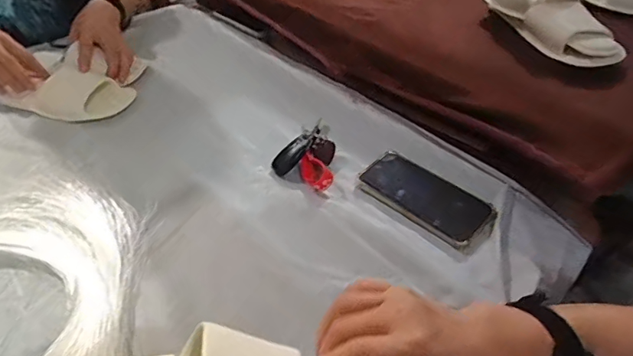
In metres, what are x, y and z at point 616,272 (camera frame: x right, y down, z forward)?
(0.860, 0.270, 1.286)

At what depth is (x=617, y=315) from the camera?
0.348 m

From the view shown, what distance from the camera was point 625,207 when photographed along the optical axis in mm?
854

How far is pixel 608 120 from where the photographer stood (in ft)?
1.785

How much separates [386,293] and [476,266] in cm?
22.6

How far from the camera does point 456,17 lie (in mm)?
733

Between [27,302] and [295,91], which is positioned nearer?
[27,302]

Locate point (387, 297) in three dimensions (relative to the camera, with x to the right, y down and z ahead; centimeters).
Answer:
(4.8, 8.0, 30.9)

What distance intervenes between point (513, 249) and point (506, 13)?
14.64 inches

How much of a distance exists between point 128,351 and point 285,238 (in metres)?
0.192

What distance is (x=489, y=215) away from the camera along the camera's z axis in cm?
54.4

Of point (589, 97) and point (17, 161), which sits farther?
point (17, 161)

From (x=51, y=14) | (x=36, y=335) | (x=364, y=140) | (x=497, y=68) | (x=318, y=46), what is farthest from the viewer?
(x=51, y=14)

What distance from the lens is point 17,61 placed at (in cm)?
77.5

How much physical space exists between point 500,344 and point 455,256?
0.207 metres

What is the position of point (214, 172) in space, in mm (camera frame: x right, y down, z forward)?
(-133, -7, 622)

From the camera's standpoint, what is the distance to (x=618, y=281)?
1.298 m

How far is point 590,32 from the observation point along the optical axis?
23.87 inches

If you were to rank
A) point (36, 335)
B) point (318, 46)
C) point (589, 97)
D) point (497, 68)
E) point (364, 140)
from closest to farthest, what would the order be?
point (36, 335) → point (589, 97) → point (497, 68) → point (364, 140) → point (318, 46)

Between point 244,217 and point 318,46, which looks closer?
point 244,217

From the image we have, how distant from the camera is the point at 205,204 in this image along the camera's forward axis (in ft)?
1.908

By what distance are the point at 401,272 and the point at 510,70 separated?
320 mm

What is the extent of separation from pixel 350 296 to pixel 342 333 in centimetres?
2.9
